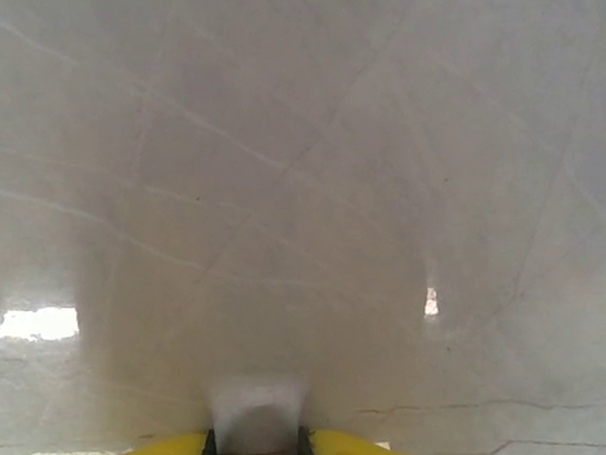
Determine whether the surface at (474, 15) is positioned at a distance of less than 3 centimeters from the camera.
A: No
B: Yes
A

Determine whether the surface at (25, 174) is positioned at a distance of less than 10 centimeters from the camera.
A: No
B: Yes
B

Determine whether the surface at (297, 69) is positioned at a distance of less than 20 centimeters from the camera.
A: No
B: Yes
B

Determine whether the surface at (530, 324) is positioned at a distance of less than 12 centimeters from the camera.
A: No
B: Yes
B

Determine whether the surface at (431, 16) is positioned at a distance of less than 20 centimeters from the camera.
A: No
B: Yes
B

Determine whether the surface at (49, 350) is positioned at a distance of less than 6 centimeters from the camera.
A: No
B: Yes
A

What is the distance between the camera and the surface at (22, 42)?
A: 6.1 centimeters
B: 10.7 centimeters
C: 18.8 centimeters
A

